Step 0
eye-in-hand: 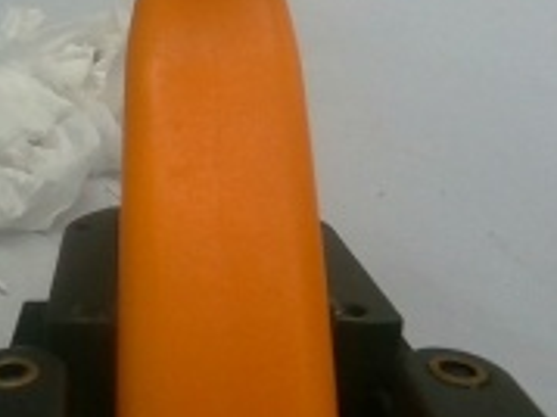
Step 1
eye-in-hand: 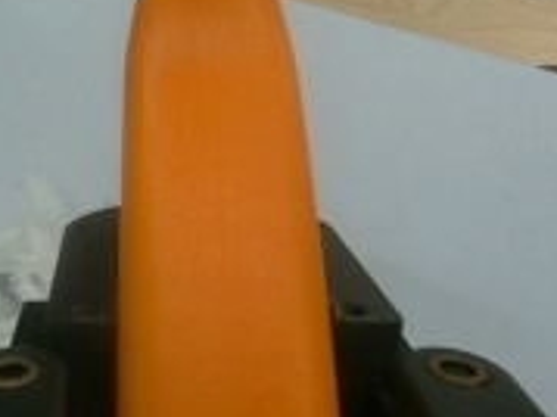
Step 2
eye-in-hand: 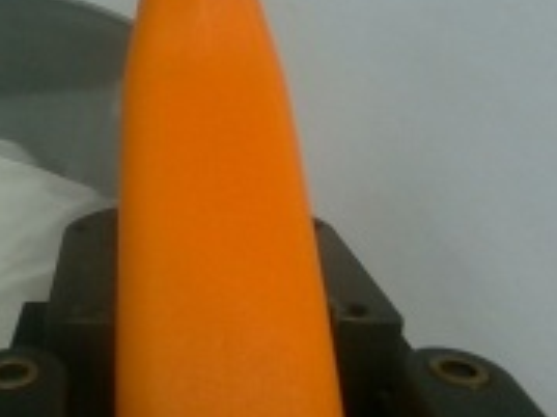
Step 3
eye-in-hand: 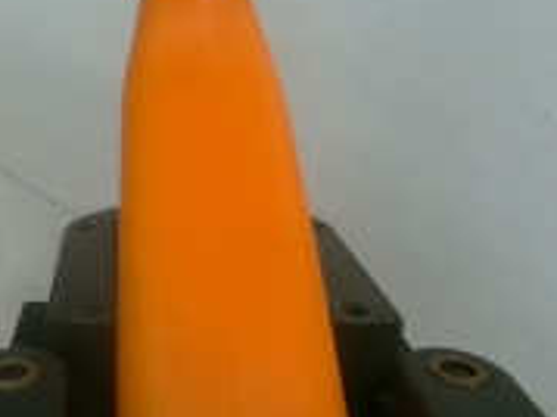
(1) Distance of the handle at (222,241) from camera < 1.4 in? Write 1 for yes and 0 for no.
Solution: 0
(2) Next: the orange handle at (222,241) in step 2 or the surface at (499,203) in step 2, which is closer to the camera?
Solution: The orange handle at (222,241) in step 2 is closest.
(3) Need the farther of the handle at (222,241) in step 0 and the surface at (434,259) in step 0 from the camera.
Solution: It would be the surface at (434,259) in step 0.
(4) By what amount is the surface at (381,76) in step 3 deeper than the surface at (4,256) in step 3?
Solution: by 1.4 in
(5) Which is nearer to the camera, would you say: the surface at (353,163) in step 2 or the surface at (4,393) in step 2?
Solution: That would be the surface at (4,393) in step 2.
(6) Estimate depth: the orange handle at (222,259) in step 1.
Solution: Approximately 3.0 in.
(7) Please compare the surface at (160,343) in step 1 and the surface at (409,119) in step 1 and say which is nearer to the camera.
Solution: The nearer one is the surface at (160,343) in step 1.
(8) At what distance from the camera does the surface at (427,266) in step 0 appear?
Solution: Somewhere near 9.1 in.
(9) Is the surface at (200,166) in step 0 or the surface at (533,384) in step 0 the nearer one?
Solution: That's the surface at (200,166) in step 0.
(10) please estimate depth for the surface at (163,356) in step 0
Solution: 2.7 in from the camera.
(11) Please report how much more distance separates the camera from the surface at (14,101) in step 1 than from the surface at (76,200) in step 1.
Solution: Depth difference is 1.6 in.
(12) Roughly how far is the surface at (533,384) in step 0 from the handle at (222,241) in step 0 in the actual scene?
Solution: About 6.1 in apart.
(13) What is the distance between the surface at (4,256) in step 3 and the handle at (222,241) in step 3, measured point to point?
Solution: Roughly 3.9 in in a straight line.
